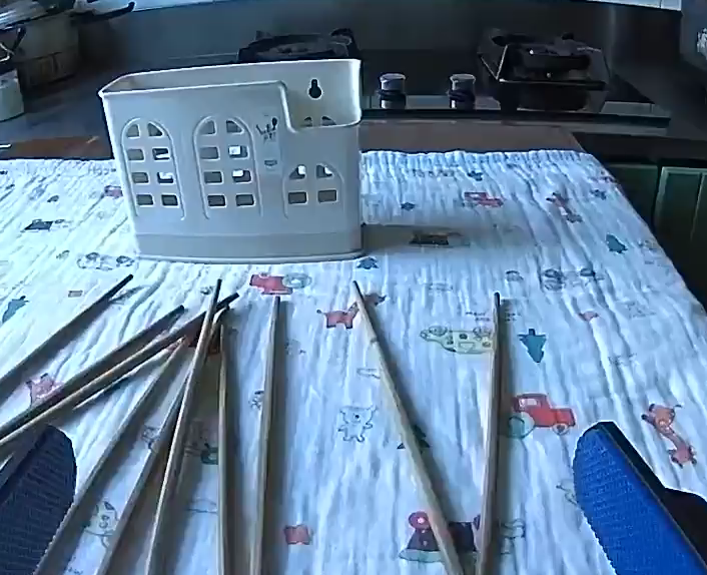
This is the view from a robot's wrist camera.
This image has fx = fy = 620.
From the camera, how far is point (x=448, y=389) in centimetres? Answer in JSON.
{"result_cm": 34.8}
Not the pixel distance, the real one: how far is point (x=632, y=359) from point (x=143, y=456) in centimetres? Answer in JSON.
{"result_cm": 29.4}
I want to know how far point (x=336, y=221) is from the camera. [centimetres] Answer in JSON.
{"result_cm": 46.4}
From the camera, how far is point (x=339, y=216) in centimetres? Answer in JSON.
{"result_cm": 46.2}
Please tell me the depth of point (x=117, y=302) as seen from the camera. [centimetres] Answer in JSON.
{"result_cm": 42.9}
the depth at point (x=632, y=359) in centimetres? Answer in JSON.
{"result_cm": 35.9}
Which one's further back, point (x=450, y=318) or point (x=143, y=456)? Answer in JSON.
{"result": "point (x=450, y=318)"}
